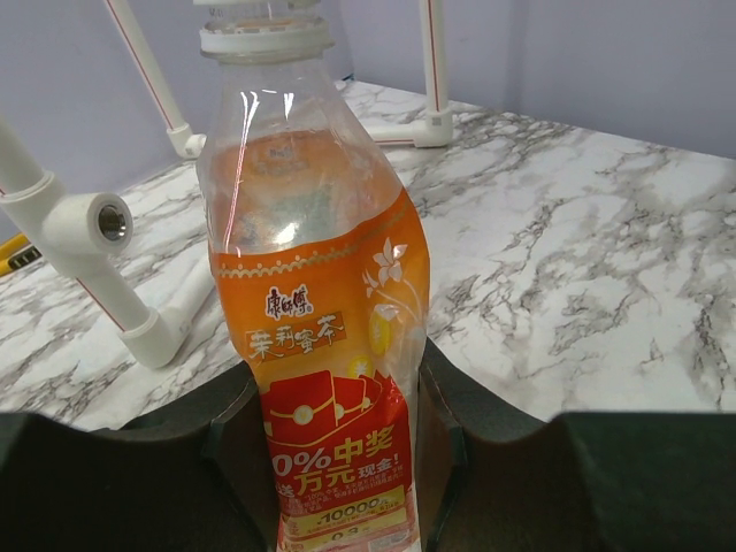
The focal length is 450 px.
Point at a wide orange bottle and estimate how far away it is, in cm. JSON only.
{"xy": [320, 259], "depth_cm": 10.0}
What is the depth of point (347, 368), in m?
0.104
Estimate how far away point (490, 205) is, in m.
0.473
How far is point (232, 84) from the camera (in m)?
0.102
